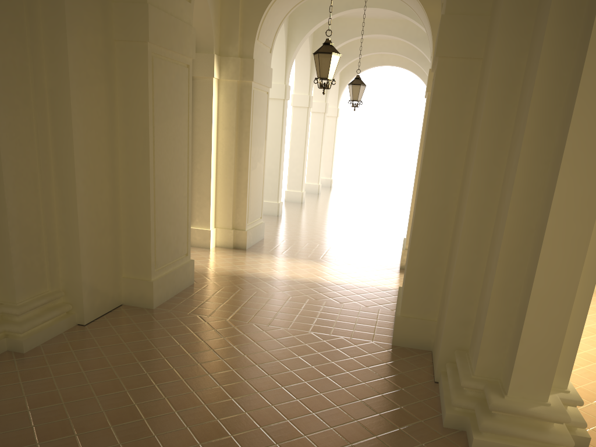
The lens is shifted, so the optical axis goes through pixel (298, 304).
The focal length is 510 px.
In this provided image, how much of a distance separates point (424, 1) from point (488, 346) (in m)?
7.69

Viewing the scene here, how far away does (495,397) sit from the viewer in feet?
15.3

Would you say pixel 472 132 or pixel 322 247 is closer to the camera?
pixel 472 132

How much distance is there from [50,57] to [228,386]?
13.8 ft

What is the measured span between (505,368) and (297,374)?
2235 mm

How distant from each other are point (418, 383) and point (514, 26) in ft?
12.2

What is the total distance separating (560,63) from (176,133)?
17.3ft

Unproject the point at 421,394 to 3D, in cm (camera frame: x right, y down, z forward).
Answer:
(136, 99, 562)

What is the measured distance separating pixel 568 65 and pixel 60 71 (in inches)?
205

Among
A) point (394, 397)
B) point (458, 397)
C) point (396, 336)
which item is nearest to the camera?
point (458, 397)

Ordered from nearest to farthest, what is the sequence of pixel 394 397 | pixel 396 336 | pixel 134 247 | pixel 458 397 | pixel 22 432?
pixel 22 432
pixel 458 397
pixel 394 397
pixel 396 336
pixel 134 247

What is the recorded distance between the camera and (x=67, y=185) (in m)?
6.19

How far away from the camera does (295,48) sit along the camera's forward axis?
49.6ft

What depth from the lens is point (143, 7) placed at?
631 cm

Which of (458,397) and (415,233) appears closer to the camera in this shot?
(458,397)

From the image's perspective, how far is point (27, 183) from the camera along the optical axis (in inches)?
230

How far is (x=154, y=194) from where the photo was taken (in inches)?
284

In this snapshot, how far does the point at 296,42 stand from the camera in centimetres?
1507

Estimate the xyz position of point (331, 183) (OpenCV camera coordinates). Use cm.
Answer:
(180, -651, 2738)

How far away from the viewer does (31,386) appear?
515 centimetres

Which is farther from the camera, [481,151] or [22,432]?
[481,151]

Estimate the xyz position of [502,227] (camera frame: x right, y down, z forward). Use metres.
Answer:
(1.88, -0.71, 4.70)

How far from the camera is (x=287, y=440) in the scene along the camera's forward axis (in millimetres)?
4597
